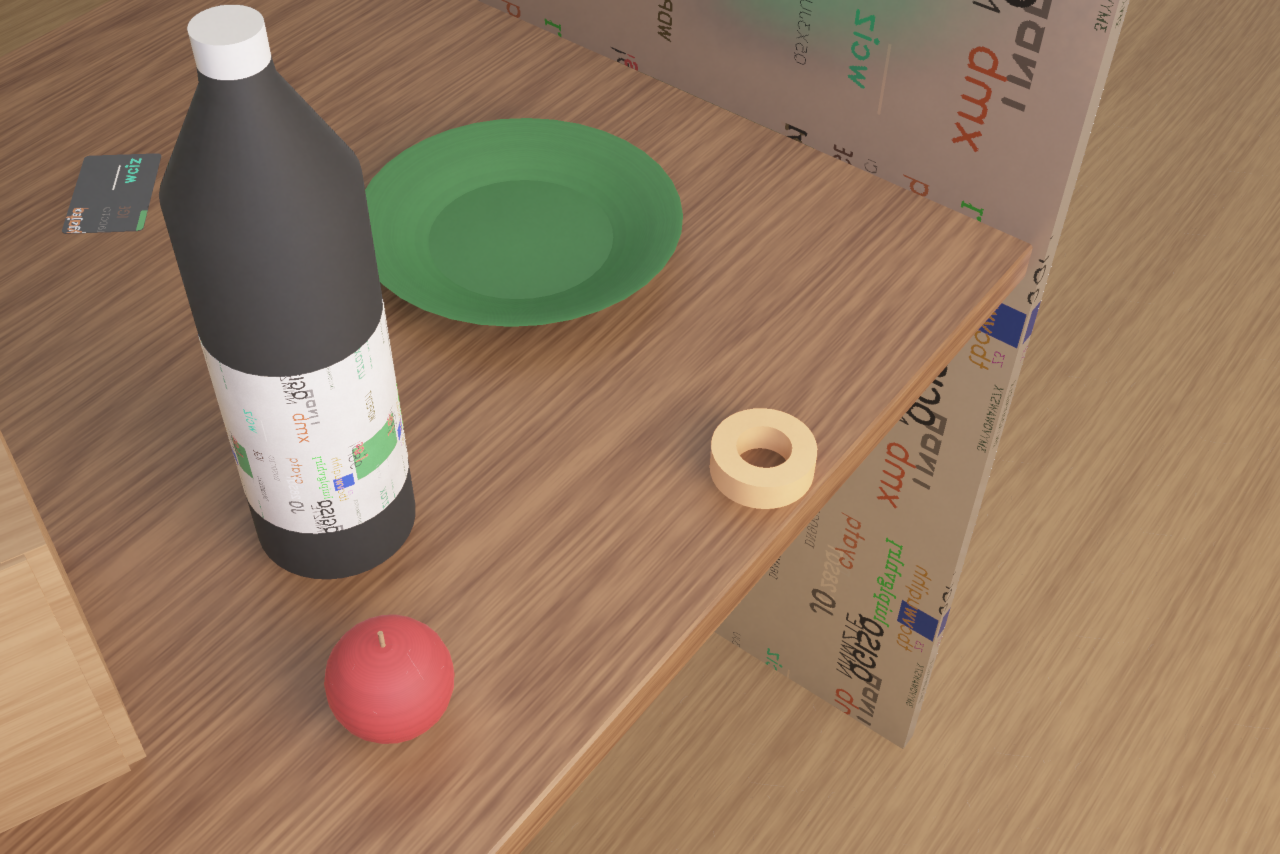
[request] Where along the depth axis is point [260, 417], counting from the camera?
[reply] 68.0 centimeters
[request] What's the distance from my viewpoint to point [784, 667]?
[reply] 149.4 centimeters
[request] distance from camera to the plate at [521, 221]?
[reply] 97.2 centimeters
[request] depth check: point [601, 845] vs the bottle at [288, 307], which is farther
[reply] point [601, 845]
